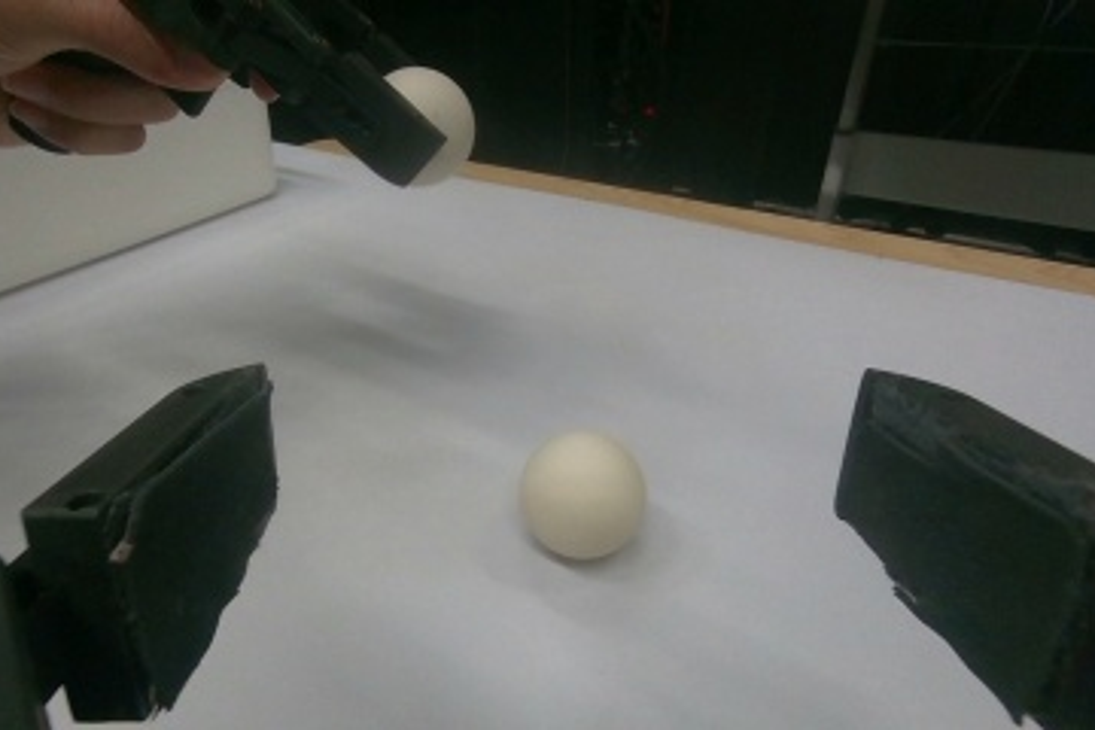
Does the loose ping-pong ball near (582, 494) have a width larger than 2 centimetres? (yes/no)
Yes
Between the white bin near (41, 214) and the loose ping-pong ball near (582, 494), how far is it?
37.6 centimetres
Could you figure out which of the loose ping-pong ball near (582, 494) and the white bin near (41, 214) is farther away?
The white bin
